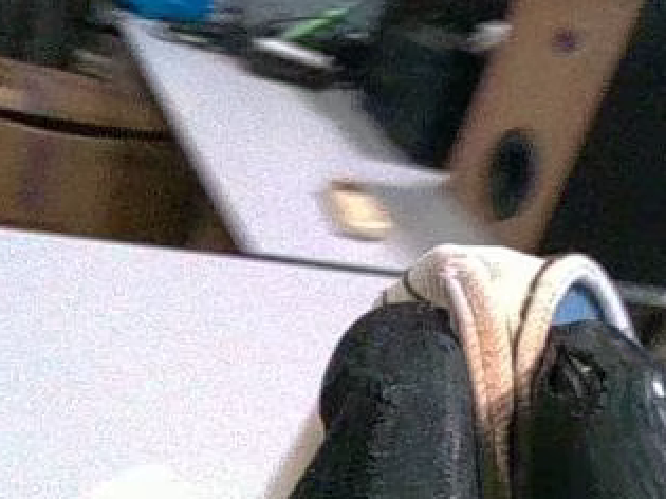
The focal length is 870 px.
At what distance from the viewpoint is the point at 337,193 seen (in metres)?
0.992

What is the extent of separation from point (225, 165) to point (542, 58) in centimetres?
38.3

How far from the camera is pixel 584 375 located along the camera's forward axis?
0.075 meters

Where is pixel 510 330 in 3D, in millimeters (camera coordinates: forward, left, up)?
(87, -18, -8)

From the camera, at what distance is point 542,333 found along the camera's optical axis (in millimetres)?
87

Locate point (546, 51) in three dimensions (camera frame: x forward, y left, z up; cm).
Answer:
(96.6, -24.4, 22.4)

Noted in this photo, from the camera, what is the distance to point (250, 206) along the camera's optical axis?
3.096 ft

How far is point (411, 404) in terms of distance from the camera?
0.233 feet

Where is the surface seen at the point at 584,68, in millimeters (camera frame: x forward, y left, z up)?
(912, -272, 195)

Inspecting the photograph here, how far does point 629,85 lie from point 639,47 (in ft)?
0.133

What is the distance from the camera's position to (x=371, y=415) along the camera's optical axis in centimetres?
7.1

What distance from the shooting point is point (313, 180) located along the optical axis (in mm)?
1035

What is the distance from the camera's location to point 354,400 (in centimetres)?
7.3

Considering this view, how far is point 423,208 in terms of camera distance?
41.35 inches
